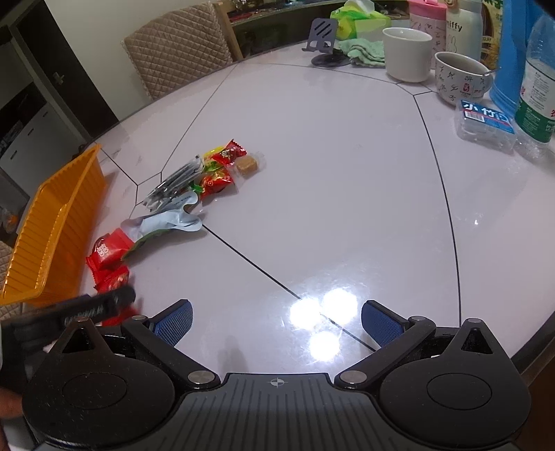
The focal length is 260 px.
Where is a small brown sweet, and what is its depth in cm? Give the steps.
Pixel: (247, 165)
Opposite edges: (237, 169), (256, 160)
Size in pixels = sqrt((256 - 237)**2 + (169 - 160)**2) = 21 px
True size ~ 2.4 cm
Depth = focal length * true size / size in pixels = 260 * 2.4 / 21 = 29.7 cm
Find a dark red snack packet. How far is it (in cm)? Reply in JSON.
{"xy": [232, 151], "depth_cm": 29.8}
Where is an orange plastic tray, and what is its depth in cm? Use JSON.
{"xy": [60, 226], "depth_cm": 24.7}
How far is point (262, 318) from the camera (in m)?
0.21
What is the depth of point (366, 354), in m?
0.17
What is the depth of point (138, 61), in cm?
82.3
